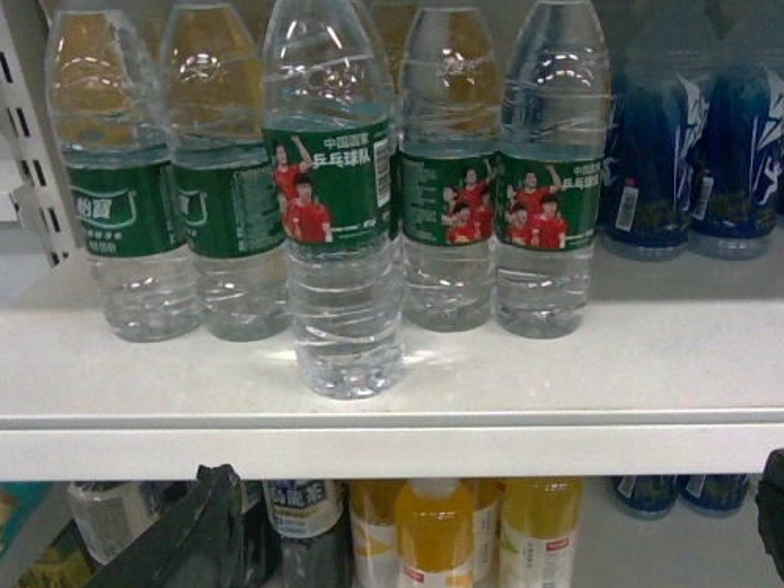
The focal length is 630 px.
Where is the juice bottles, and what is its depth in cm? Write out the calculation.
Pixel: (435, 560)
Endpoints: (399, 563), (473, 563)
Apparent span = 473 - 399 = 74 px
True span ≈ 6.0 cm
Distance = focal length * true span / apparent span = 630 * 6.0 / 74 = 51.1 cm
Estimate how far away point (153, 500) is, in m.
0.500
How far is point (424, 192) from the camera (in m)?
0.381
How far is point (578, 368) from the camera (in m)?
0.388
